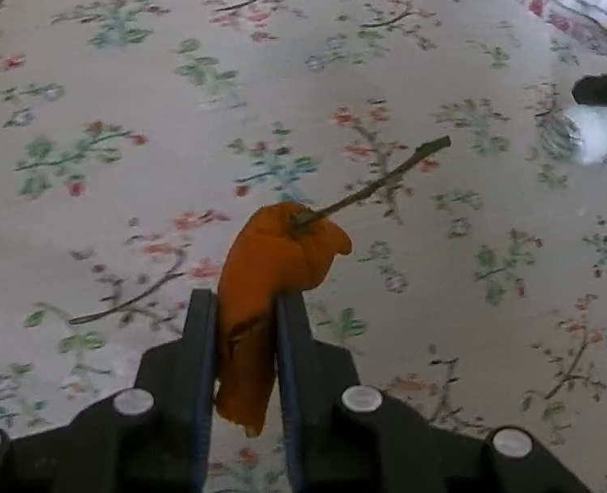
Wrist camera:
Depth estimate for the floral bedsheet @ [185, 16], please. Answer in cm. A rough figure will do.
Approx. 23 centimetres.

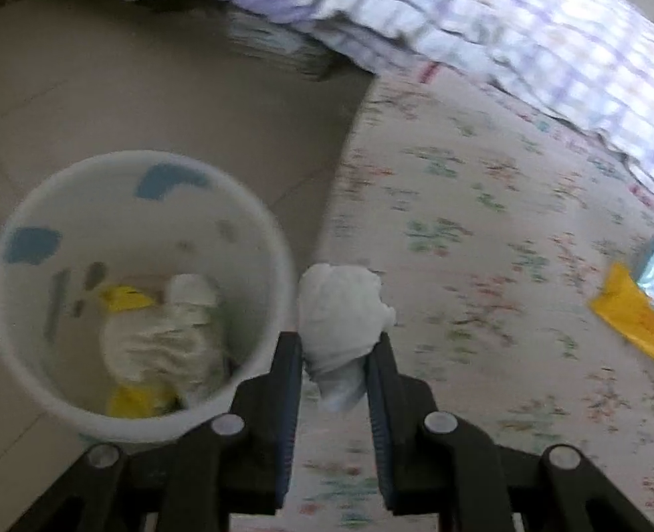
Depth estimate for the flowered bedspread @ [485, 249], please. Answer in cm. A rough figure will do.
Approx. 28 centimetres.

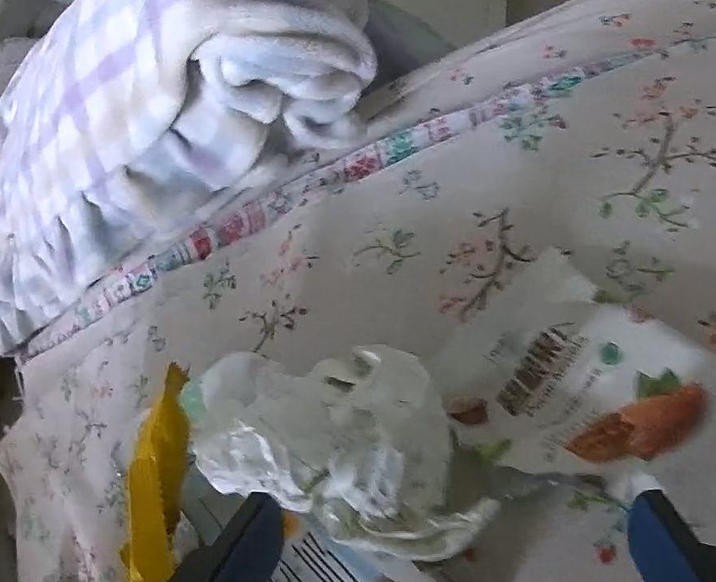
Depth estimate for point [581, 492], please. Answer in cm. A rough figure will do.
Approx. 14 centimetres.

